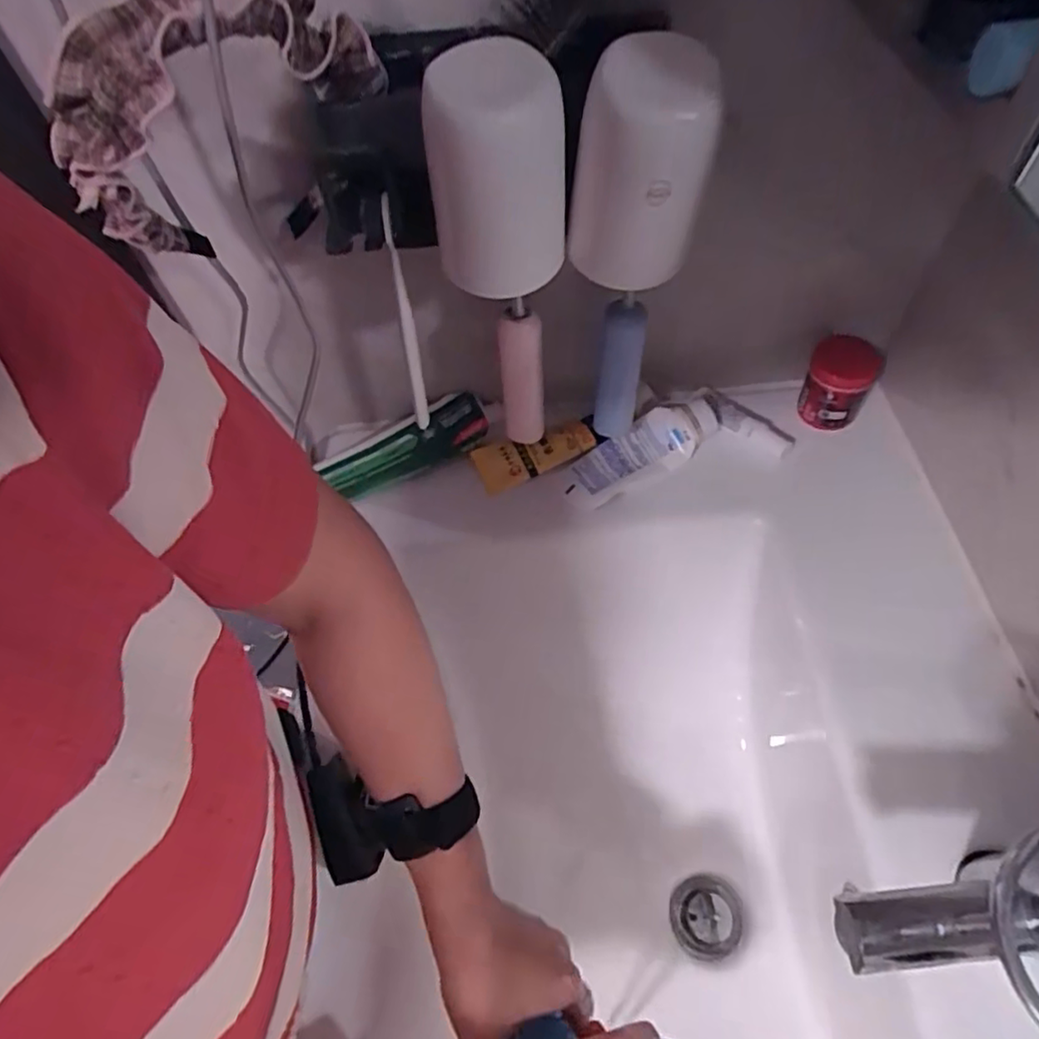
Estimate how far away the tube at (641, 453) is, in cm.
56.8
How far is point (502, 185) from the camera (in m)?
0.263
